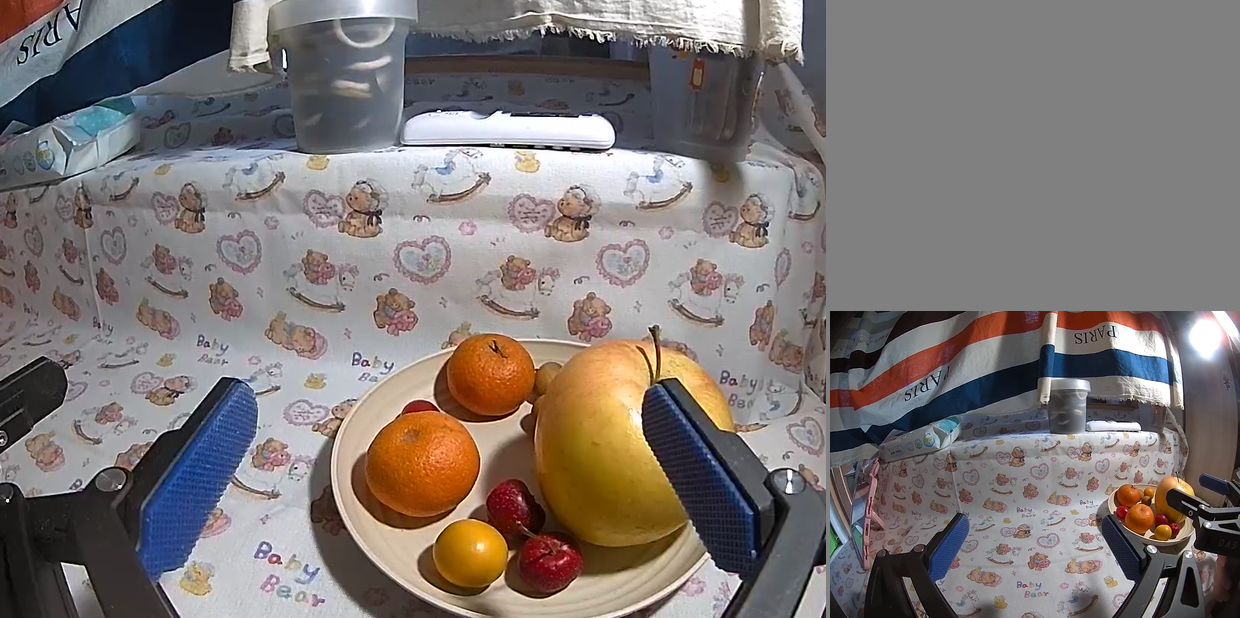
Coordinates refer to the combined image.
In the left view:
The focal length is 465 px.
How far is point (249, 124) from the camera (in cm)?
38.9
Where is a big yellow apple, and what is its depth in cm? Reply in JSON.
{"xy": [594, 455], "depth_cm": 14.7}
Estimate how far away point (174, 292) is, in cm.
32.4
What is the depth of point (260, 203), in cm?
29.7
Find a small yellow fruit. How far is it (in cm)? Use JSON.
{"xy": [469, 554], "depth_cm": 14.6}
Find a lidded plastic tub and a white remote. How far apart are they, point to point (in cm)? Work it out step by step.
Lidded plastic tub: at (348, 74), depth ≈ 27.8 cm
White remote: at (509, 131), depth ≈ 28.7 cm
Offset across the image ≈ 10.9 cm
Depth offset = 28.7 - 27.8 = 0.9 cm
Distance = √(offset across the image² + depth offset²) = √(10.9² + 0.9²) = 10.9 cm
